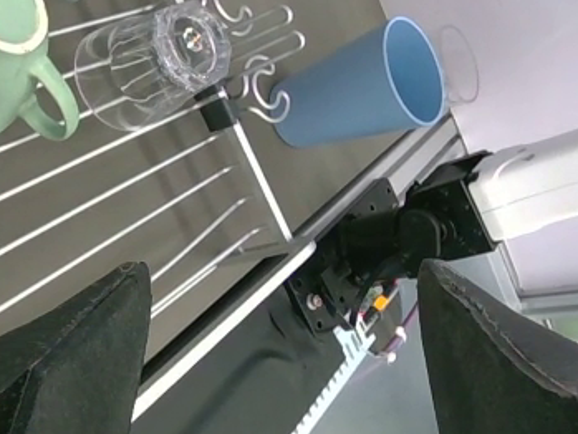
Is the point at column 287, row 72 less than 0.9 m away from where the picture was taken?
yes
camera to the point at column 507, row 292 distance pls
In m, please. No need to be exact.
Close to 0.86 m.
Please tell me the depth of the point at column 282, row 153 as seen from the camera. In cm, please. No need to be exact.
It's about 56 cm away.
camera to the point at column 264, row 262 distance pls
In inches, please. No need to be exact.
I'd say 20 in.
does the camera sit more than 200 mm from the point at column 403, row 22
yes
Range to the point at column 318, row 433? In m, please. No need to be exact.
Its depth is about 0.53 m.
